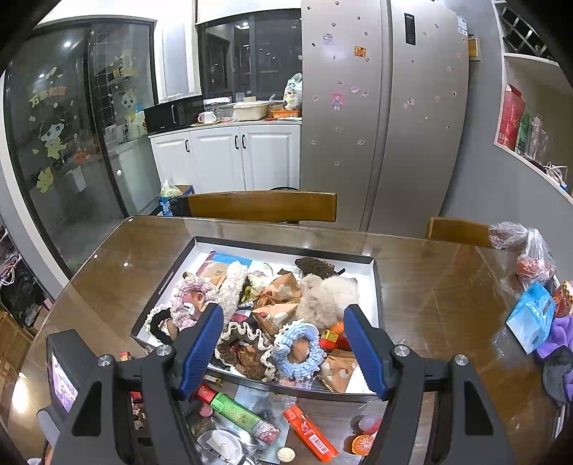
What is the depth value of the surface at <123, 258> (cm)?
39.9
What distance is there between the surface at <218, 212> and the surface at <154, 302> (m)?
0.349
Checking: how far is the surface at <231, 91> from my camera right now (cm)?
162.4
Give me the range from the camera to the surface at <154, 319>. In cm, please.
24.2
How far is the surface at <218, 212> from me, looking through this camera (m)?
0.579
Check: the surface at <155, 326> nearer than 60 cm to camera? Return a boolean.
true
